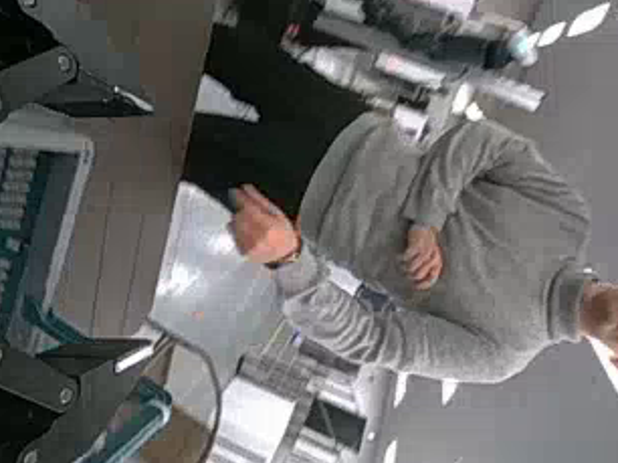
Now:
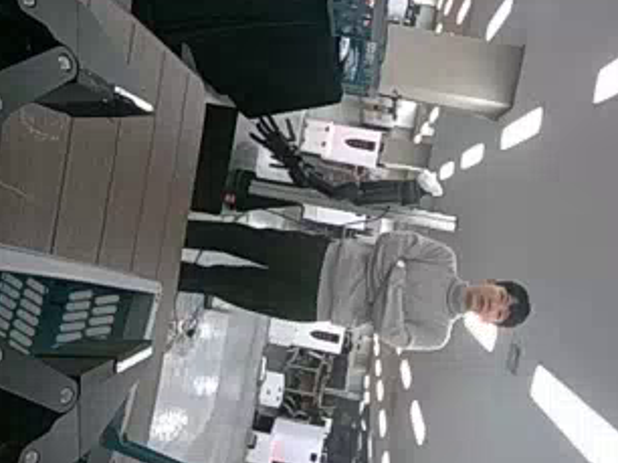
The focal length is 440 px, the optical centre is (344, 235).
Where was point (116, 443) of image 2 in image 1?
[43, 316]
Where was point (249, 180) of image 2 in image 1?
[316, 12]
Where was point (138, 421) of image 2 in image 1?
[147, 259]
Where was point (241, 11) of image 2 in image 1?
out of view
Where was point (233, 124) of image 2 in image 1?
out of view
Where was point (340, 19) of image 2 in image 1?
out of view
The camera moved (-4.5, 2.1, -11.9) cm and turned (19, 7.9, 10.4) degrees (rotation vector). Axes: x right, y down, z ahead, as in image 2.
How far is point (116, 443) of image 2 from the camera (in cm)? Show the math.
Match in image 1: (43, 316)
Lens distortion: small
Without the rotation = (43, 316) rotated by (-19, -7.9, -10.4) degrees = (-77, 586)
Shift in x = -77 - 116 = -193 px
Pixels from centre = -77 - 344 = -421 px
Depth = (focal length * move right - pixels from centre * move ahead) / shift = (440 * (-4.5) - (-421) * (-11.9)) / (-193) = (-1980 - 5009.9) / (-193) = -6989.9 / (-193) = 36.2 cm
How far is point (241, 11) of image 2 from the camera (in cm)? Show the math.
Match in image 1: out of view, so can't triangulate
Estimated depth: about 174.0 cm
